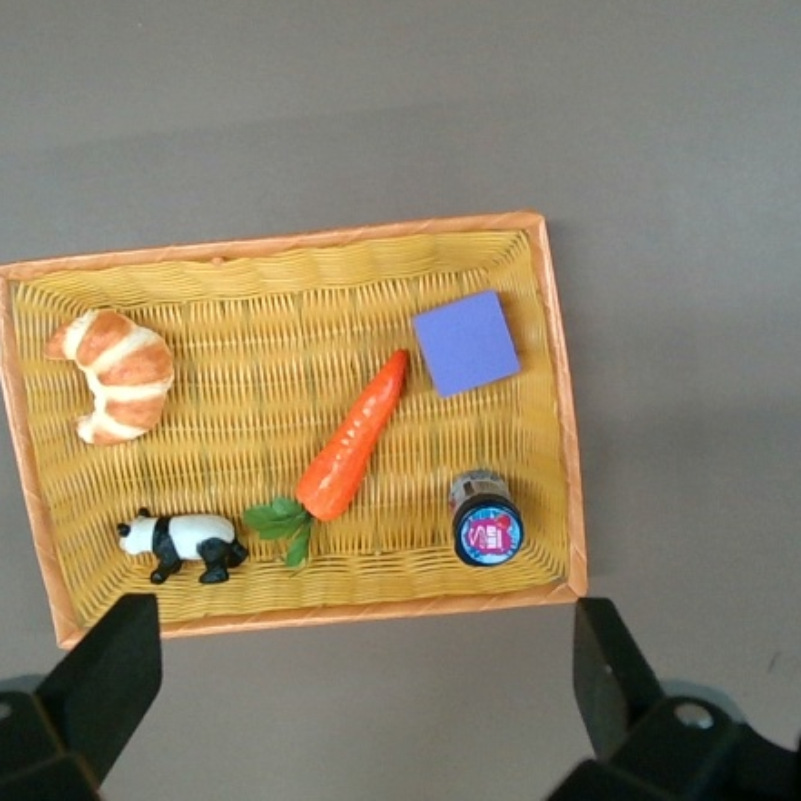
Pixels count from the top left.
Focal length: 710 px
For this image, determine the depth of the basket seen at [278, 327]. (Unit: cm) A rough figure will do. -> 55
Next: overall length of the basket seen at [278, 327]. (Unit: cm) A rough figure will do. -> 40
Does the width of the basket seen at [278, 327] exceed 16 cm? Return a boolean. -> True
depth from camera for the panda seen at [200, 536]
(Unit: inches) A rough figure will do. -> 21
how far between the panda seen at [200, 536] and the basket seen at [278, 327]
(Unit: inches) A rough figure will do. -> 7
